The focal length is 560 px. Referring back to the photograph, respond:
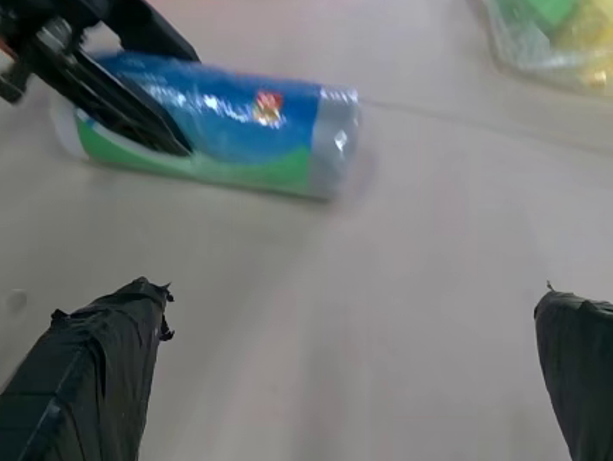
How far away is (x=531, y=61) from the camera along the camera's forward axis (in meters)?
0.373

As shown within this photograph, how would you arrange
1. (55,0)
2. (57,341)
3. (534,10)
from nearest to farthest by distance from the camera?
(57,341), (55,0), (534,10)

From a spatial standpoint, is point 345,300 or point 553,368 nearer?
point 553,368

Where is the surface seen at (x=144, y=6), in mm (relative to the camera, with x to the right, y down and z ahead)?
(-81, -112, 282)

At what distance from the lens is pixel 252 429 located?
0.186m

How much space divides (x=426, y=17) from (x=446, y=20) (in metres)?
0.015

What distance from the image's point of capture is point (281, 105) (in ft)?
0.842

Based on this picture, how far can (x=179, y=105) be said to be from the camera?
25.7cm

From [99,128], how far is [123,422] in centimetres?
20.9

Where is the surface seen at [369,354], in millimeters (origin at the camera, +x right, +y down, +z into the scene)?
(24, 48, 212)

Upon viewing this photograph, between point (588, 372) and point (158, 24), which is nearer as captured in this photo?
point (588, 372)

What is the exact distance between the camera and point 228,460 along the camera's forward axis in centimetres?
17.7

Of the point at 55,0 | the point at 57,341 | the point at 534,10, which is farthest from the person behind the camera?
the point at 534,10

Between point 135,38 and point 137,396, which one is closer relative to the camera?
point 137,396

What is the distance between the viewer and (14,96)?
9.49 inches

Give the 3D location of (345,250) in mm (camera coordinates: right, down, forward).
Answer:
(18, 9, 253)

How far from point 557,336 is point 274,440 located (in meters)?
0.117

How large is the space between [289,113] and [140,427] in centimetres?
18.9

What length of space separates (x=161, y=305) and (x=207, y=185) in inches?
7.37

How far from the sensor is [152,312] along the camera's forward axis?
0.090 metres

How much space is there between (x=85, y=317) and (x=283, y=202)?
19.5 cm

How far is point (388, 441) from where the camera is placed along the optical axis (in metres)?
0.186

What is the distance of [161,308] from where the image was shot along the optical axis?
94 mm
